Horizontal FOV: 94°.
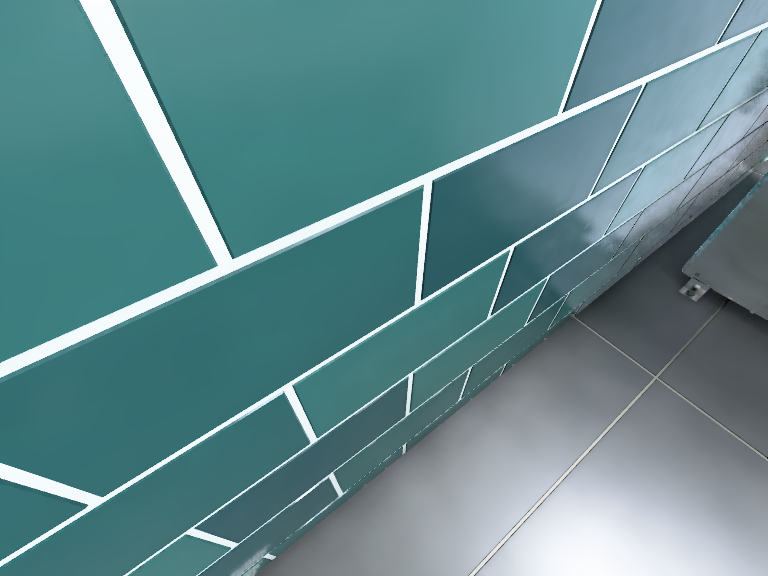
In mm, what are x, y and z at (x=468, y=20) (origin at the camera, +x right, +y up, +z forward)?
(23, 73, 98)

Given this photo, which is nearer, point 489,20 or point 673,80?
point 489,20

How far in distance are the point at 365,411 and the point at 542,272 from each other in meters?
0.172

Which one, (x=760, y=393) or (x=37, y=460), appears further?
(x=760, y=393)

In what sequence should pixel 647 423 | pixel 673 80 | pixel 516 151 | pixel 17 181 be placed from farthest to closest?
pixel 647 423 → pixel 673 80 → pixel 516 151 → pixel 17 181

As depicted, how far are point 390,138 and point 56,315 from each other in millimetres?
95

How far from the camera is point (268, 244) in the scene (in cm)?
10.5

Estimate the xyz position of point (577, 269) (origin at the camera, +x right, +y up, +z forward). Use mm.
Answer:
(186, 18, 343)

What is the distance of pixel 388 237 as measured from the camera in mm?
136

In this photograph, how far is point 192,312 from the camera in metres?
0.102

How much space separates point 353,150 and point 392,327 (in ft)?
0.334

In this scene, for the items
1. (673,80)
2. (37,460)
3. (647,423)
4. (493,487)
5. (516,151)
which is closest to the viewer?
(37,460)

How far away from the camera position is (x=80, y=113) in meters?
0.062

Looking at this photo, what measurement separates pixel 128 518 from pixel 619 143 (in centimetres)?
31.3

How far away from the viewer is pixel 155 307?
9.5cm

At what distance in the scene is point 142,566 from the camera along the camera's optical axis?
0.179 metres

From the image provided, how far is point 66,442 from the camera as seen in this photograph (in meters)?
0.103

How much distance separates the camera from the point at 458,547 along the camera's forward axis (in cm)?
32.7

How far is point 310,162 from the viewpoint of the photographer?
0.095 metres

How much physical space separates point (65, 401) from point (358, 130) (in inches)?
4.21

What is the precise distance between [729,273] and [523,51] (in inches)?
21.50

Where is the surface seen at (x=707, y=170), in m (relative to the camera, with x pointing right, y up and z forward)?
(0.390, 0.142, 0.431)
